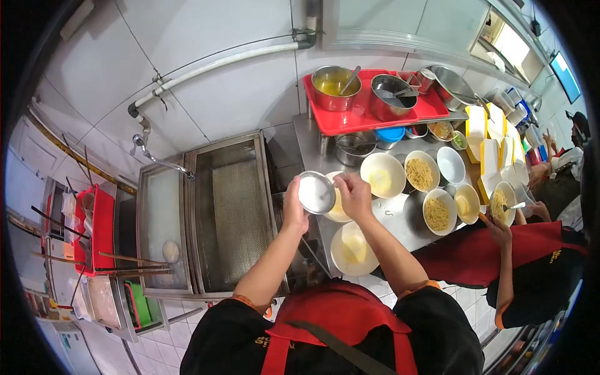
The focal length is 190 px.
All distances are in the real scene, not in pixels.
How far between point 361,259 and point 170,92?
31.10 inches

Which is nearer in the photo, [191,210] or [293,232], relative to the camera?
[293,232]

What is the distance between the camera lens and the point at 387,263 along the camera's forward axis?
1.234 feet

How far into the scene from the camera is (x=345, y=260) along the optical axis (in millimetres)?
524

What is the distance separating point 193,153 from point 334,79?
1.973ft

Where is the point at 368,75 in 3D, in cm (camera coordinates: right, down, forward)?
(22.3, -37.6, 54.0)

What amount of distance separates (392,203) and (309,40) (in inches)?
22.06

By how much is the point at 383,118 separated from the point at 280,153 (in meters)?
0.62

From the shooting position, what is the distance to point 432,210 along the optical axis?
533mm

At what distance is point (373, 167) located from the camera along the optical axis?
0.61m

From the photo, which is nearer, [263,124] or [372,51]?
[372,51]

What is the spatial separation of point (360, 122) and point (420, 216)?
0.38 m

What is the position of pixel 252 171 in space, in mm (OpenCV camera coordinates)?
(-209, -65, 793)

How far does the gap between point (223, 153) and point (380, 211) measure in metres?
0.66

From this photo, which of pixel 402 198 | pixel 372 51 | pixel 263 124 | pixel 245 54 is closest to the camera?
pixel 245 54

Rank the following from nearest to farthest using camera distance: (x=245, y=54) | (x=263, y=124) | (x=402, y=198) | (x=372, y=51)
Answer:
(x=245, y=54) < (x=372, y=51) < (x=402, y=198) < (x=263, y=124)

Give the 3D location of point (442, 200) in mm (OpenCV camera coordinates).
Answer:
(501, 47, 551)

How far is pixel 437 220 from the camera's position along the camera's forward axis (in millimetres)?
524

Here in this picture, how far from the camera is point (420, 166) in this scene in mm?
587

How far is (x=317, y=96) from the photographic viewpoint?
0.53 m

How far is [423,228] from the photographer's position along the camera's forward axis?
56.5 centimetres

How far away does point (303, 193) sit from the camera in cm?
47.6

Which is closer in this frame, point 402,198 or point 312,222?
point 402,198
